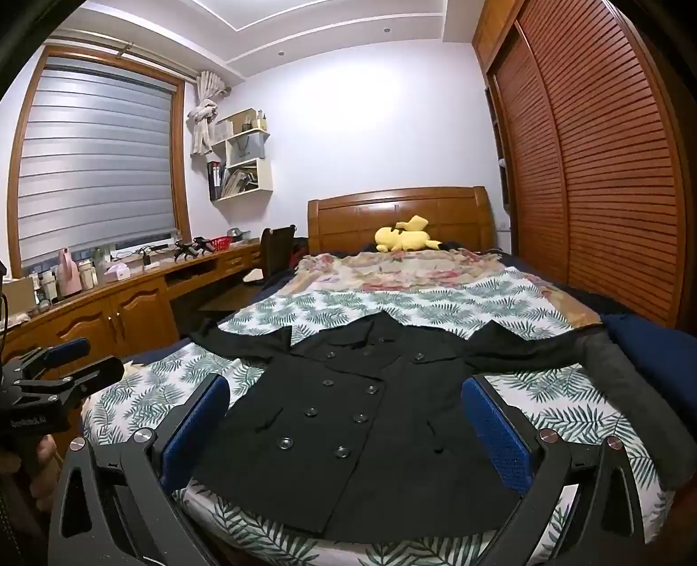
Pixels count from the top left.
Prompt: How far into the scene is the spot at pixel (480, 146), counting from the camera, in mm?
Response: 1839mm

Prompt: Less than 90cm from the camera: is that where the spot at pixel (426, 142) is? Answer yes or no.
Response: no

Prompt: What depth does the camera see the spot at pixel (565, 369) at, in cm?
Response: 41.8cm

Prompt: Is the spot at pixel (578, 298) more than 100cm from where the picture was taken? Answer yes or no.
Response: no

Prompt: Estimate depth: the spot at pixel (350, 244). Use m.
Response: 2.136m

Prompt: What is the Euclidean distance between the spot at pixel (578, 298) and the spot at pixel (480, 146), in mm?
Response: 1653mm

